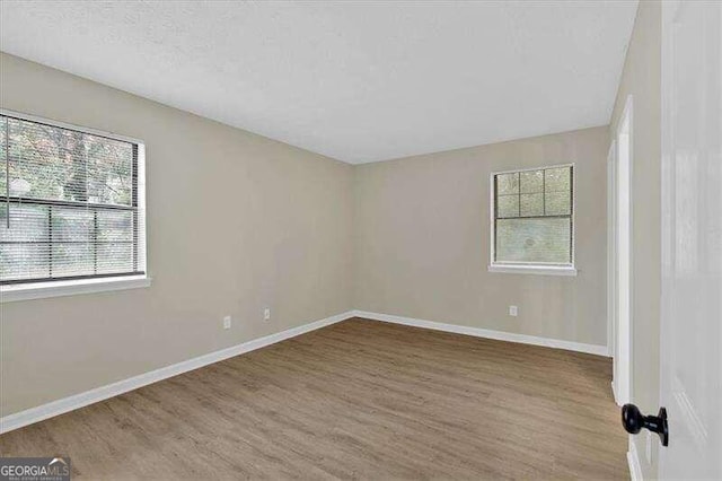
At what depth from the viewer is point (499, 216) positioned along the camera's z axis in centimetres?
444

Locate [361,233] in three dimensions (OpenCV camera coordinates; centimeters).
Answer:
(1, -12, 565)

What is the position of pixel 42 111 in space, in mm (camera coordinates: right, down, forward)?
(-2295, -930, 2477)

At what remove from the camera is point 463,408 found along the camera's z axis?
8.63 feet

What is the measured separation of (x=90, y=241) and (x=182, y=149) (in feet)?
3.72

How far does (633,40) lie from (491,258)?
2790mm

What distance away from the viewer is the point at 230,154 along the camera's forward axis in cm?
377

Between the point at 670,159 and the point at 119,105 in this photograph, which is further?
the point at 119,105

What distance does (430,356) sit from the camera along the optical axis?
12.4ft

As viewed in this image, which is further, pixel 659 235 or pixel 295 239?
pixel 295 239

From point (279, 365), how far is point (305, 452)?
4.88 ft

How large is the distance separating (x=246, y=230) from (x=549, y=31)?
3.29m

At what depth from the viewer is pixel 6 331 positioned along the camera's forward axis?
7.60 feet

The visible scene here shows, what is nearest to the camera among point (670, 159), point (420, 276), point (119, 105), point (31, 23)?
point (670, 159)

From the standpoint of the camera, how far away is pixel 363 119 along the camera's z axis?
355 cm

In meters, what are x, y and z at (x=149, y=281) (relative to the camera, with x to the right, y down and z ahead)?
(-1.88, 0.37, 3.06)

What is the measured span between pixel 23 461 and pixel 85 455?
31 centimetres

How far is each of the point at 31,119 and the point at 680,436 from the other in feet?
11.9

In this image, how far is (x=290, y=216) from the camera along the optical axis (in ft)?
14.8

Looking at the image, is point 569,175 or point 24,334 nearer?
point 24,334

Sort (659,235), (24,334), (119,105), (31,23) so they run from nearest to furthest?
(659,235) < (31,23) < (24,334) < (119,105)

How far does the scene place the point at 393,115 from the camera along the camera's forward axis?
3447 mm

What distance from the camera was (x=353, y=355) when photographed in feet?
12.6
